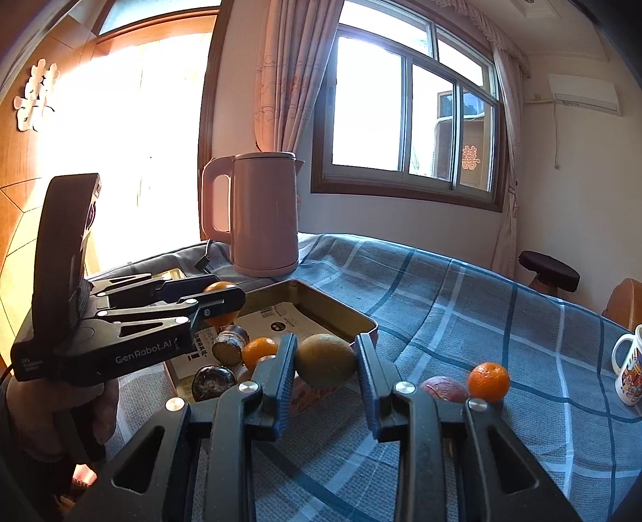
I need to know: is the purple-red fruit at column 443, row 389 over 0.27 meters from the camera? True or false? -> false
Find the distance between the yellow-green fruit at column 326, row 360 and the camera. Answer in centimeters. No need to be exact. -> 10 centimeters
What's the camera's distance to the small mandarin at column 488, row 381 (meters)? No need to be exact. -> 0.18 meters
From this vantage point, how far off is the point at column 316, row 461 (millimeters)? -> 147 millimeters
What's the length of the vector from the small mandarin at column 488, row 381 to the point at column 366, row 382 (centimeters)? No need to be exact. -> 19 centimeters
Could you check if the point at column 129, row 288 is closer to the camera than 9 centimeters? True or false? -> false
